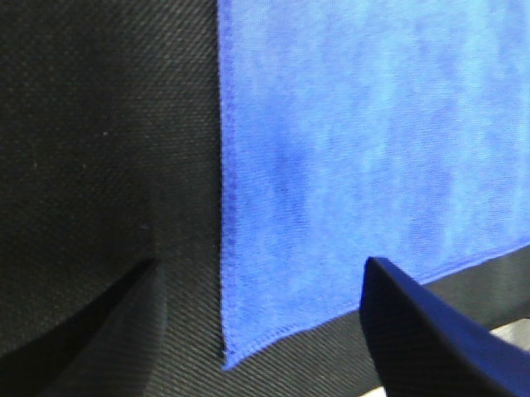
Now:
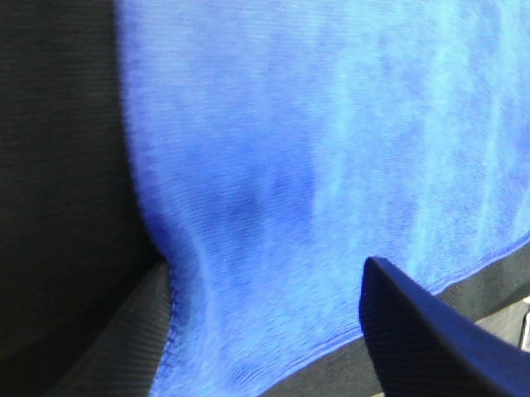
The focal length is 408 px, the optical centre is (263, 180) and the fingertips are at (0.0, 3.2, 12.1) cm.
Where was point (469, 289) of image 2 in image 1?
[505, 269]
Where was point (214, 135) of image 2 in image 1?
[282, 93]
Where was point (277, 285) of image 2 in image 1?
[331, 230]
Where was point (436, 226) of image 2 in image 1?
[472, 202]
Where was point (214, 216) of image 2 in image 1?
[281, 159]
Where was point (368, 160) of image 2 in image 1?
[408, 131]
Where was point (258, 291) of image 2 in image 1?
[316, 231]
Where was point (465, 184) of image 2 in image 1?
[499, 165]
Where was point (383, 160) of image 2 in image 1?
[421, 131]
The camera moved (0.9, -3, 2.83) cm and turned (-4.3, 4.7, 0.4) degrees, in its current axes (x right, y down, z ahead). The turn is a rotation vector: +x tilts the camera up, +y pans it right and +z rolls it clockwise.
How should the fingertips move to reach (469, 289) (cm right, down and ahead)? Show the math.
In image 1: (505, 269)
Lens distortion: small
With the camera's turn undone = (505, 269) rotated by (4.3, -4.7, -0.4) degrees = (460, 233)
Shift in y = 233 - 289 = -56 px
Pixels from centre = 233 - 180 = 53 px
Depth = (focal length * move down - pixels from centre * move ahead) / shift = (408 * (-3) - 53 * 2.83) / (-56) = (-1224 - 149.99) / (-56) = -1373.99 / (-56) = 24.5 cm
Right of the camera: about 12.2 cm
Down from the camera: about 6.5 cm
From the fingertips = (right, down, depth) - fingertips = (12.2, 6.5, 24.5) - (0.0, 3.2, 12.1) = (12.2, 3.3, 12.4) cm
Between the fingers? no
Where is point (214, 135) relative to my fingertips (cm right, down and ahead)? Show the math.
In image 1: (282, 93)
Lens distortion: small
With the camera's turn undone = (282, 93) rotated by (4.3, -4.7, -0.4) degrees = (248, 60)
Shift in y = 60 - 135 = -75 px
Pixels from centre = 60 - 180 = -120 px
Depth = (focal length * move down - pixels from centre * move ahead) / shift = (408 * (-3) - (-120) * 2.83) / (-75) = (-1224 - (-339.6)) / (-75) = -884.4 / (-75) = 11.8 cm
Right of the camera = (x - centre x) * depth / focal length = (214 - 263) * 11.8 / 408 = -1.4 cm
Down from the camera = (y - centre y) * depth / focal length = (135 - 180) * 11.8 / 408 = -1.3 cm
From the fingertips = (right, down, depth) - fingertips = (-1.4, -1.3, 11.8) - (0.0, 3.2, 12.1) = (-1.4, -4.5, -0.3) cm
Between the fingers? no
